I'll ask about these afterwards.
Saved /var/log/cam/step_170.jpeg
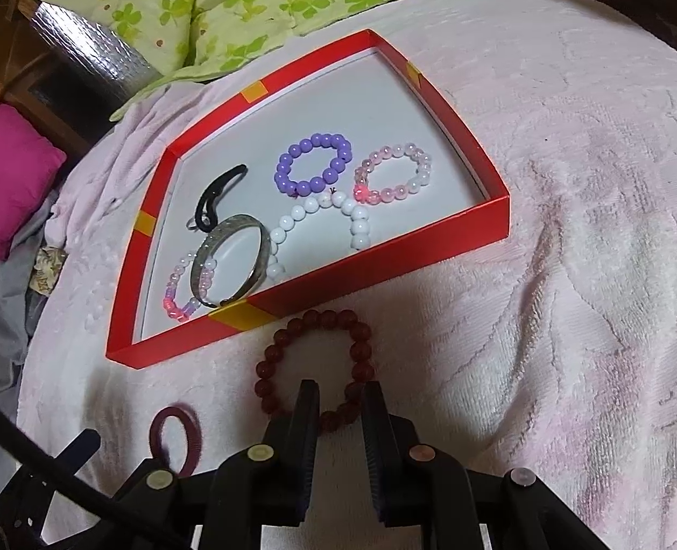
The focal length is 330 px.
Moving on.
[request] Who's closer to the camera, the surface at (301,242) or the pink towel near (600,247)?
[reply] pink towel near (600,247)
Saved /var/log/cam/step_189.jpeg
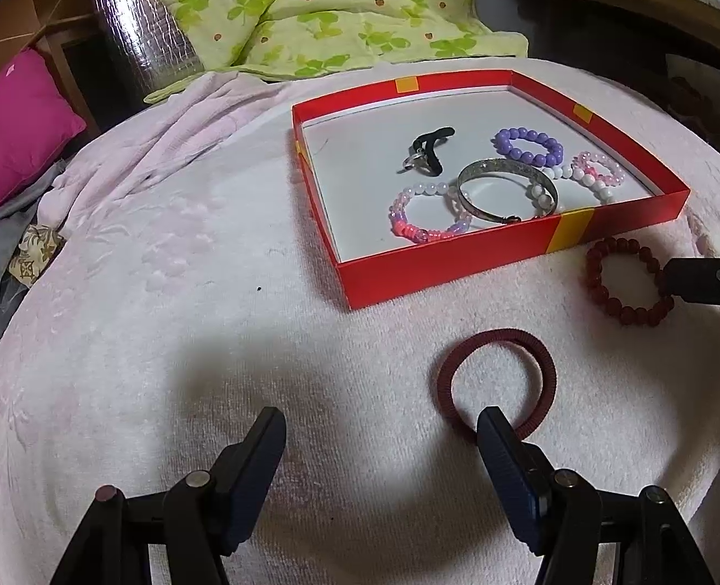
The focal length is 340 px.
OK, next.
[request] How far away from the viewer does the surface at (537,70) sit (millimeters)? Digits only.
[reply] 437
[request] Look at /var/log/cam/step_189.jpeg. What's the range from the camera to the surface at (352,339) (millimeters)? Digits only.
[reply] 160
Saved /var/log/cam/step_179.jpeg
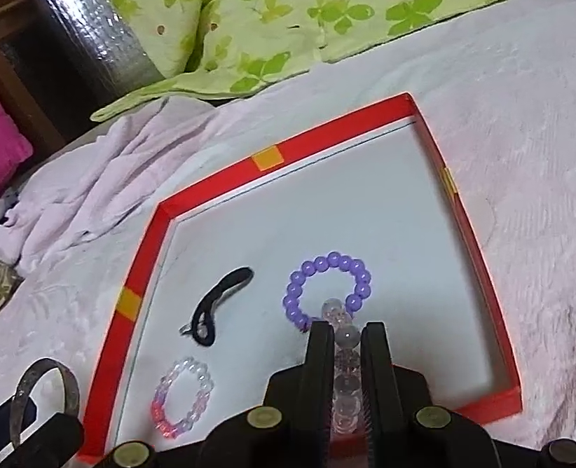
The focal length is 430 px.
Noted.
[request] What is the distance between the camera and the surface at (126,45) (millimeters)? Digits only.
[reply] 927
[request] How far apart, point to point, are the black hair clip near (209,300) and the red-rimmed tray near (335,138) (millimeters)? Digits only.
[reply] 175
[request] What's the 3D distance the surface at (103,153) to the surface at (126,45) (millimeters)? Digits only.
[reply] 493
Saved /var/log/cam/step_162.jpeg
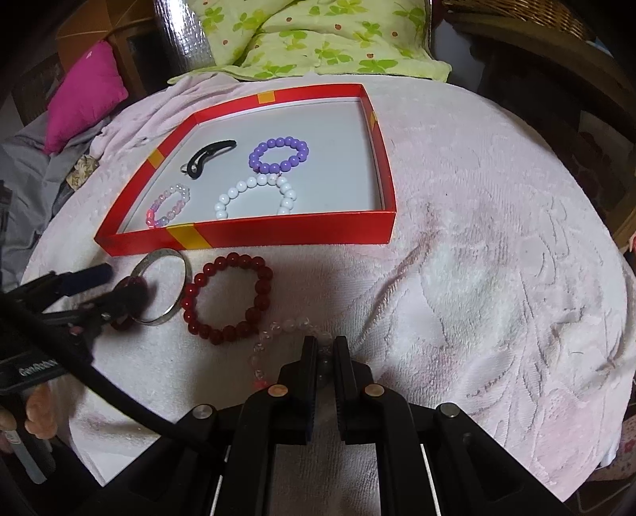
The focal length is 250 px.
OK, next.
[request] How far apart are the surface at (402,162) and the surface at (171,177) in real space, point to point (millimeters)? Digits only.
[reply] 252
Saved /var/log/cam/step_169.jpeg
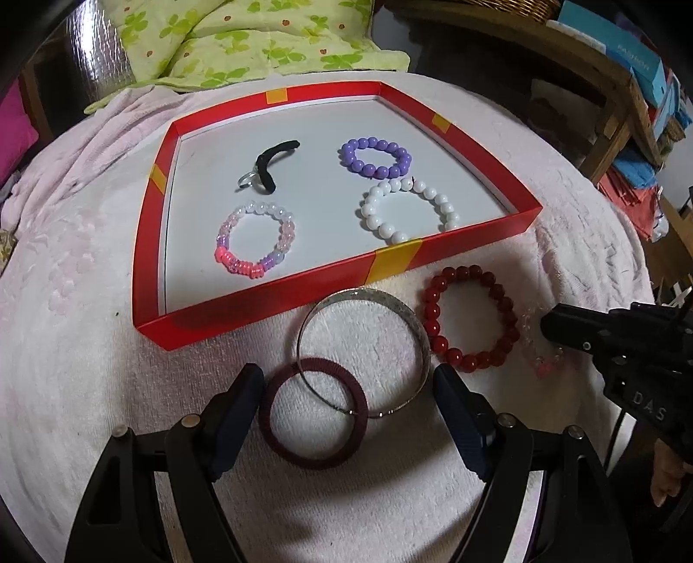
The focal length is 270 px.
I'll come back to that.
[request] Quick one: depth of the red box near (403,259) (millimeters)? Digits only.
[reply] 130
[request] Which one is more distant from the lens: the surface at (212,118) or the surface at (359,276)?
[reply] surface at (212,118)
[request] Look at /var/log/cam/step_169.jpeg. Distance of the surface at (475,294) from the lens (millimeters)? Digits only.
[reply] 143
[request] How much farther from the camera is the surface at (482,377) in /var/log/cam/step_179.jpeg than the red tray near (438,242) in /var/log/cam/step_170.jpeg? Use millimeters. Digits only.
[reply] 40
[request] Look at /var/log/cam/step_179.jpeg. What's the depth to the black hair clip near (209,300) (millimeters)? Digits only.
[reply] 294
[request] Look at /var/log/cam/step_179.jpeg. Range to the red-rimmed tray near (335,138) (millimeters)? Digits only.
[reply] 366
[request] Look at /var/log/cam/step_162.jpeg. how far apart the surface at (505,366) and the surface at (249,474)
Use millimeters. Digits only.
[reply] 140
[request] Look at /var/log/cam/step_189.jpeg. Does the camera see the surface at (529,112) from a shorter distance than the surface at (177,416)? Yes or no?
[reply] no
